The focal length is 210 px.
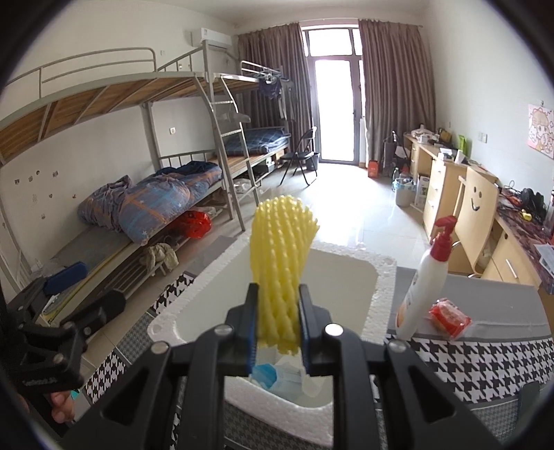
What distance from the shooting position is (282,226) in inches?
5.31

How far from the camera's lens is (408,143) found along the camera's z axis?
2381 millimetres

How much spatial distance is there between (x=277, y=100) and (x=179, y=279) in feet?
11.95

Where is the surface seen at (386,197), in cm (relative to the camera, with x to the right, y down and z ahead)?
(135.9, -48.6, 238.3)

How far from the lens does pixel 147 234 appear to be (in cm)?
108.5

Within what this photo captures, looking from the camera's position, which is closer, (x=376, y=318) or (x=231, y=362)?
(x=231, y=362)

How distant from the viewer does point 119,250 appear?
1.04 metres

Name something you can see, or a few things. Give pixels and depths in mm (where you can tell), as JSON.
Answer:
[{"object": "yellow foam net sleeve", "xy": [280, 249]}, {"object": "red packet", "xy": [450, 317], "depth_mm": 244}]

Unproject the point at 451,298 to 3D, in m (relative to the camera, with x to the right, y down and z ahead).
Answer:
(0.339, 0.122, 0.296)

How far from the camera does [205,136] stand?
283.1cm

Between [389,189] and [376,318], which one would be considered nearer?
[376,318]

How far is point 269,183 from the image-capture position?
2970 mm

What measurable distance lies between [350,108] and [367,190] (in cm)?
159.9

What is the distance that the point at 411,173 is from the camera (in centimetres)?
223.1

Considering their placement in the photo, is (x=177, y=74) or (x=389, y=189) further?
(x=389, y=189)

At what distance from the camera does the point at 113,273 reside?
1.32 meters

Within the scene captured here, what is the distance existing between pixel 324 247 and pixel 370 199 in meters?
2.44

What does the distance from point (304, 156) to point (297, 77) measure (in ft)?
5.09
